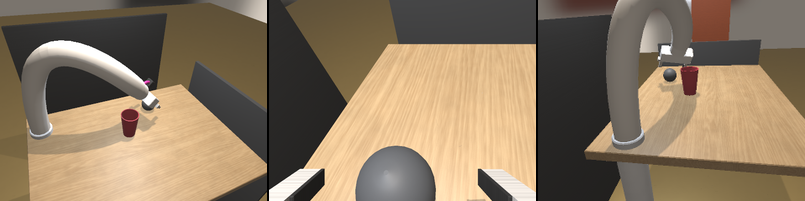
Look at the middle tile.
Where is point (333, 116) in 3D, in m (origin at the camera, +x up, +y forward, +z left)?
(-0.060, 0.611, 0.257)

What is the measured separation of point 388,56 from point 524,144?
272mm

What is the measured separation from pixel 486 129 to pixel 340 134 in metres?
0.190

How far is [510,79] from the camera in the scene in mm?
240

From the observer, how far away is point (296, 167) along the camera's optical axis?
1.619 ft

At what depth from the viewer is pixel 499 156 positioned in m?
0.172

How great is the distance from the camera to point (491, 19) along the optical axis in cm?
34.7

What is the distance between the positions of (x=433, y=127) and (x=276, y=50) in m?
0.431

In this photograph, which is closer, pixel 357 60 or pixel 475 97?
pixel 475 97

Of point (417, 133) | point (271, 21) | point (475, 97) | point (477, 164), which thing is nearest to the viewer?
point (477, 164)

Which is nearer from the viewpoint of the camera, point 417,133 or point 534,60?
point 417,133

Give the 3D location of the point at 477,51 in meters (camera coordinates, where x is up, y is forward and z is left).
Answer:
(0.089, 0.299, -0.137)

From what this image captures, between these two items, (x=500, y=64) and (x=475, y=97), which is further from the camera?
(x=500, y=64)

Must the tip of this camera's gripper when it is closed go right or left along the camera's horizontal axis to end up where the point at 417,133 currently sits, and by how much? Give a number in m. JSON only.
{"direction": "right", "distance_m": 0.020}

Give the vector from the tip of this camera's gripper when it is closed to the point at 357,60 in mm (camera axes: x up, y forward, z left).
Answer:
(470, 1623, 468)

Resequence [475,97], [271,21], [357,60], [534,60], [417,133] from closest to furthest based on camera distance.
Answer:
[417,133]
[475,97]
[534,60]
[271,21]
[357,60]

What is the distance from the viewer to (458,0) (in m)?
0.340

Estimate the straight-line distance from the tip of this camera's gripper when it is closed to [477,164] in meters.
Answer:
0.103

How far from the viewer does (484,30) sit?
36.6 centimetres

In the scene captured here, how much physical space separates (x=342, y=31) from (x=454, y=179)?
257.9cm

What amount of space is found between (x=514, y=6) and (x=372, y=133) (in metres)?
0.356

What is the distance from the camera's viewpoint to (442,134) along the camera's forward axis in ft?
0.659

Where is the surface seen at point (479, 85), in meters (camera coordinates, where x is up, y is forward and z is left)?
(0.022, 0.243, -0.114)

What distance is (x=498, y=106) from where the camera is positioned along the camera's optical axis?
0.214 m

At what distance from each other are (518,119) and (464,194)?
0.112 meters

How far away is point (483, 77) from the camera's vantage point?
0.829 feet
